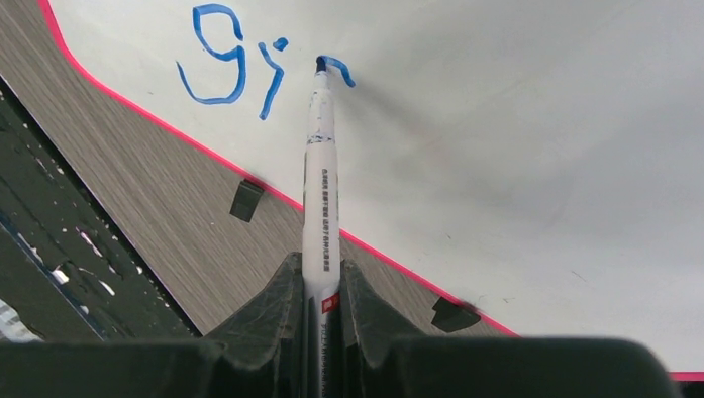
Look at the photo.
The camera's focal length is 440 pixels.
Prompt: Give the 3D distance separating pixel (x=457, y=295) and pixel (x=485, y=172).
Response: 11.4 cm

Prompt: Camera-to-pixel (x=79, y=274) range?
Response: 29.4 cm

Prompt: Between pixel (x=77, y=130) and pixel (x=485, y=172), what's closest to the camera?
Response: Pixel (x=485, y=172)

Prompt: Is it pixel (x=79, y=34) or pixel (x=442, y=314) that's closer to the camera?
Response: Pixel (x=79, y=34)

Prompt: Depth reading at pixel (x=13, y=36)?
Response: 24.6 cm

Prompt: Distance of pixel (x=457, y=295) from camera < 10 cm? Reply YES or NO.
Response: NO

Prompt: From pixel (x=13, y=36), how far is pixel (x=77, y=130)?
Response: 6.1 cm

